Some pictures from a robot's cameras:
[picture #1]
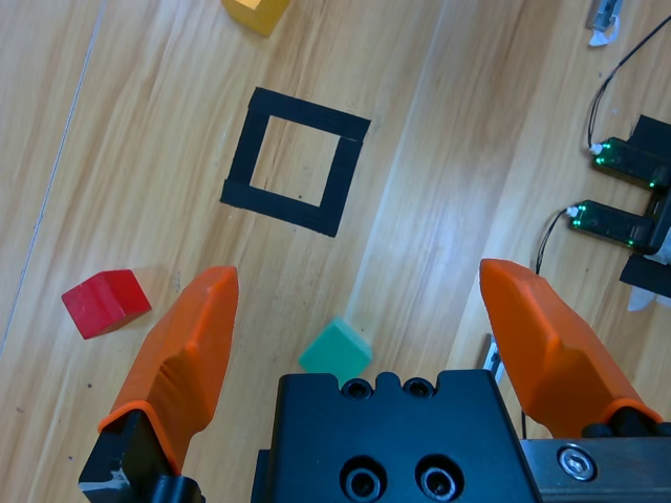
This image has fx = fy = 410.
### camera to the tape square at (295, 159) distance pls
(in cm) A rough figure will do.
35 cm

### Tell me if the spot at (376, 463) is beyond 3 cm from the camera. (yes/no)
yes

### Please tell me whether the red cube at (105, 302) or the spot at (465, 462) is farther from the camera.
the red cube at (105, 302)

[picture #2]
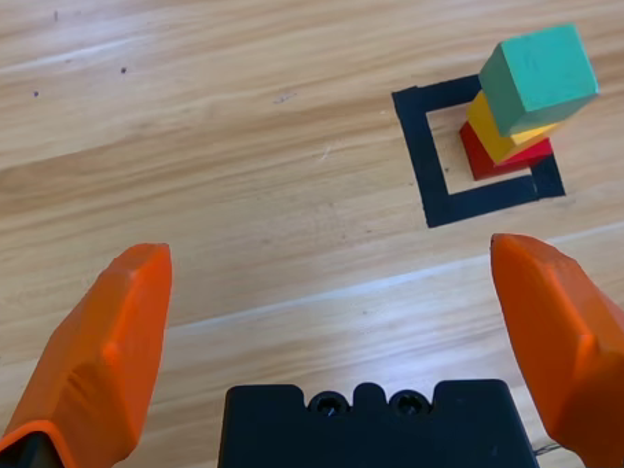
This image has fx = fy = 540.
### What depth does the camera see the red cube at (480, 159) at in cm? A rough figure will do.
37 cm

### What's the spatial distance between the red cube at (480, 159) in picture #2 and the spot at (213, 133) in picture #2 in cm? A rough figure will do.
19 cm

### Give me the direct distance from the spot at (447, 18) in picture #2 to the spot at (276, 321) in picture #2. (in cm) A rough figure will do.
26 cm

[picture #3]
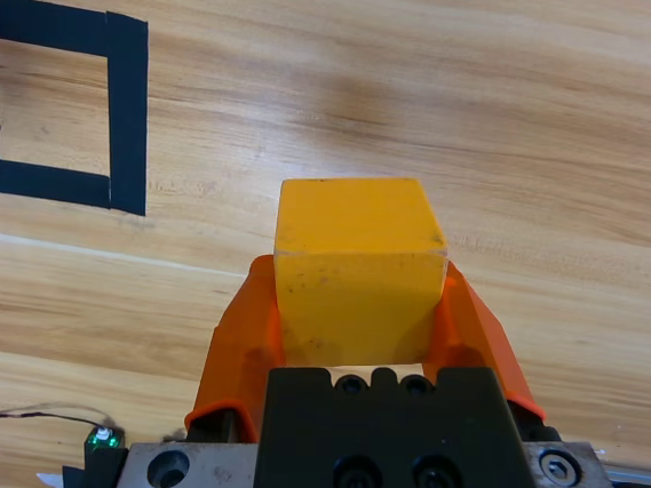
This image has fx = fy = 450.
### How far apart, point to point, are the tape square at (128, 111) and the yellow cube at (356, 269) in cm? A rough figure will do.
18 cm

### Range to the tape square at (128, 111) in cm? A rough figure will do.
23 cm

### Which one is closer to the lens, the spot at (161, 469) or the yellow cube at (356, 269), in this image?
the spot at (161, 469)

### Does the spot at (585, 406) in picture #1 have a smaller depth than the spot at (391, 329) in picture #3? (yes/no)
yes

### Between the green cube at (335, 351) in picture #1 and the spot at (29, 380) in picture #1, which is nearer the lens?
the green cube at (335, 351) in picture #1

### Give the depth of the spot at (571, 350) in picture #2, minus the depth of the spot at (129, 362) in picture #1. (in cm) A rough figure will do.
-26 cm

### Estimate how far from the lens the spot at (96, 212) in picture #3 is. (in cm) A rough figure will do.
26 cm

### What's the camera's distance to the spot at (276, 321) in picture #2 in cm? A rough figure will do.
37 cm

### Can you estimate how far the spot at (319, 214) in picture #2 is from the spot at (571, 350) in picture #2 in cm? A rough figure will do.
29 cm

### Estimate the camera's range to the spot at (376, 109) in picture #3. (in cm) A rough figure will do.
23 cm

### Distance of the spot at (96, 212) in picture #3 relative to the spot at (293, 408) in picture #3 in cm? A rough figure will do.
23 cm

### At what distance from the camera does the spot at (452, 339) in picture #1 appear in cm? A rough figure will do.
34 cm

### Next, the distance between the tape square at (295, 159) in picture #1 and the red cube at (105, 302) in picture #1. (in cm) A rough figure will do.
19 cm

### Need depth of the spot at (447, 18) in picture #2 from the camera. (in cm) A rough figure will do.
40 cm

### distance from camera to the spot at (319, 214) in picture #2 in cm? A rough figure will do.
38 cm

